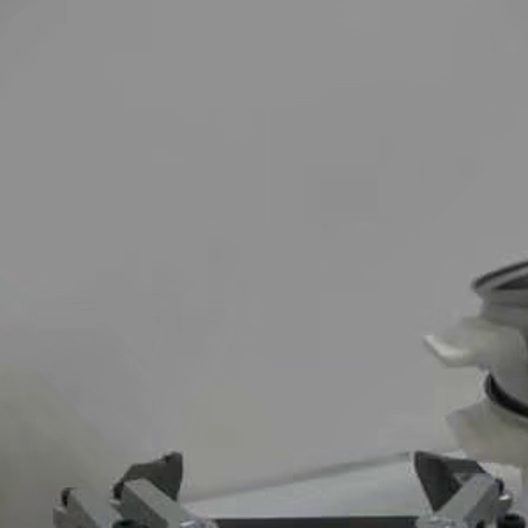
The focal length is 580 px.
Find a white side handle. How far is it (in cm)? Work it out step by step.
Pixel: (479, 343)
Edge pixels: (426, 344), (525, 344)
Apparent span = 525 − 426 = 99 px
Physical span ≈ 6.1 cm
Depth = focal length × physical span / apparent span = 580 × 6.1 / 99 = 35.7 cm
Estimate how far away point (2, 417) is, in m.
0.74
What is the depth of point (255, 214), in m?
0.69
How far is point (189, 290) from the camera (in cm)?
70.5
